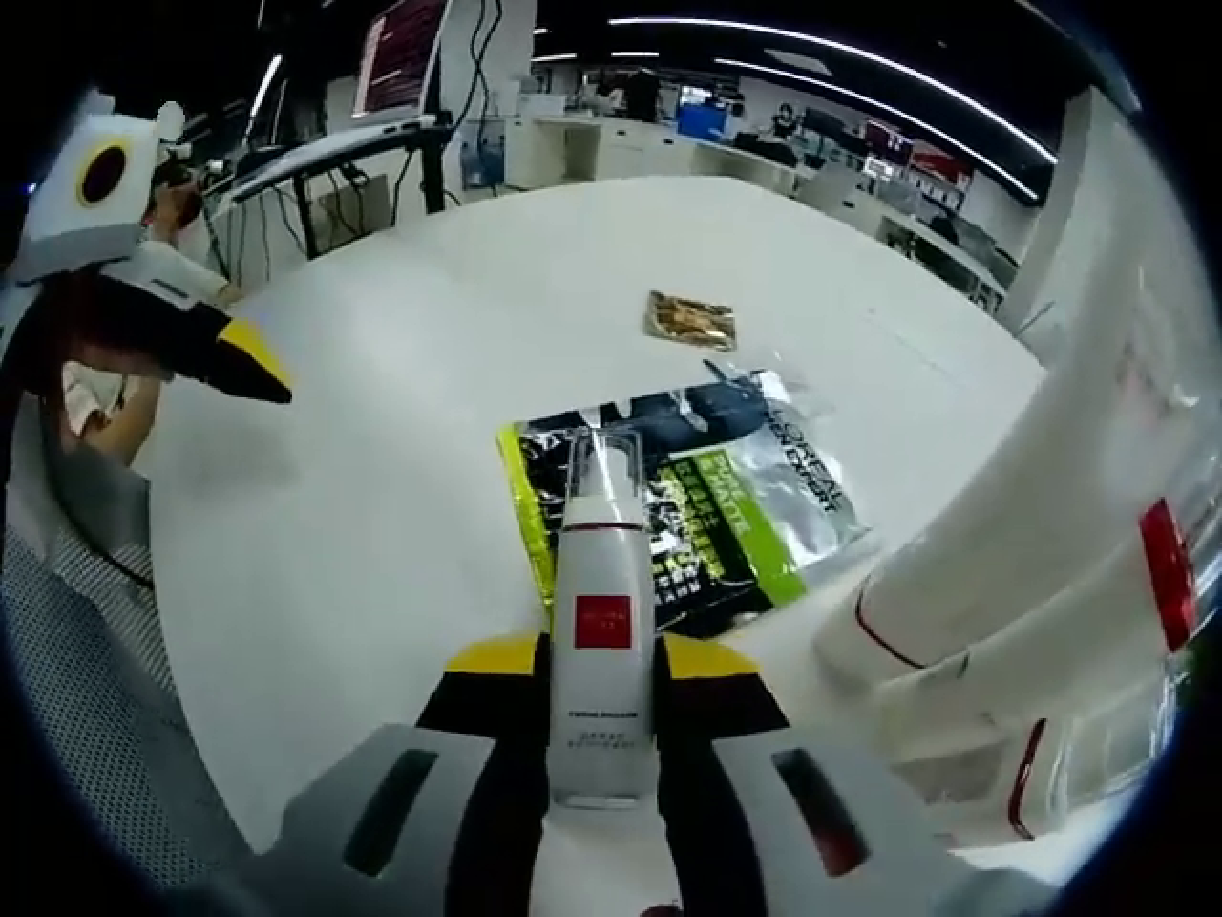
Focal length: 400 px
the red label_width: 1.5 centimeters
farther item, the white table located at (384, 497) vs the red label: the white table
